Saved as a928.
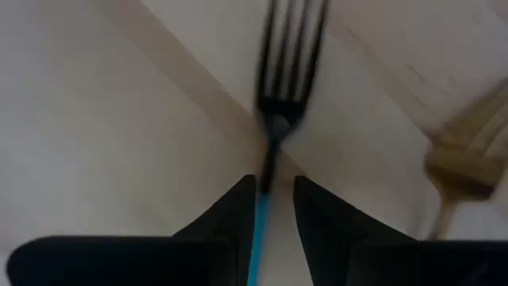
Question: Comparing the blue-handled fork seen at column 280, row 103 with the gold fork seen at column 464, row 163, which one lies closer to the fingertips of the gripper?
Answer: blue-handled fork

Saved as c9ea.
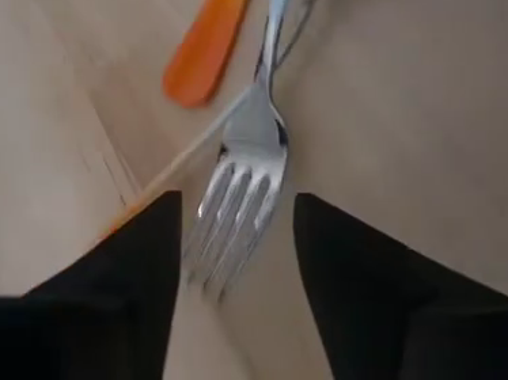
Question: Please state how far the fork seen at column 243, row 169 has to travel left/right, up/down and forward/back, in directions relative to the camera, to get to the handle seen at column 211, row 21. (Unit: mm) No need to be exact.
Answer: left by 10, up by 50 and forward by 12

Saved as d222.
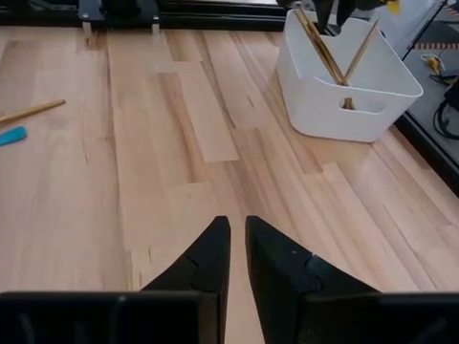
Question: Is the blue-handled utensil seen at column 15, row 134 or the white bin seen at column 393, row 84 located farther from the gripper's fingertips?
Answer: white bin

